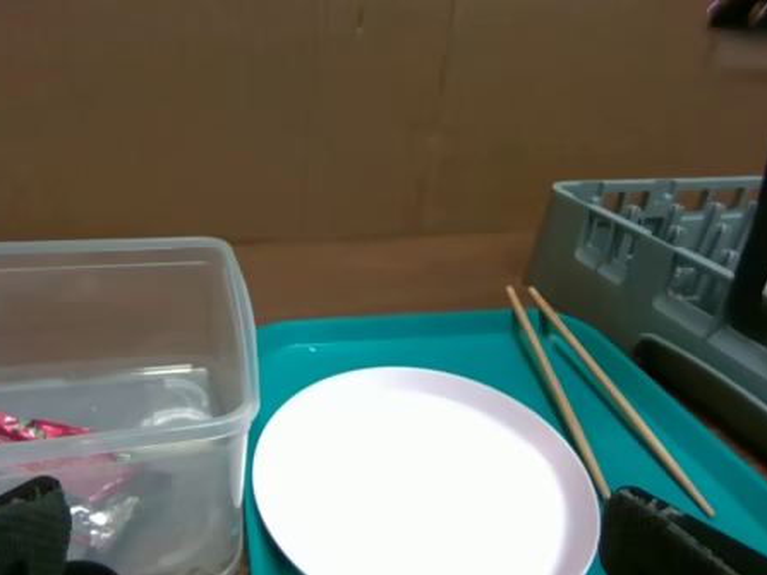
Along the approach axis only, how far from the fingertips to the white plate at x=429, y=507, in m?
0.157 m.
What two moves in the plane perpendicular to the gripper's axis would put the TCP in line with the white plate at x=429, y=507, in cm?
5.1 cm right, then 16.0 cm down.
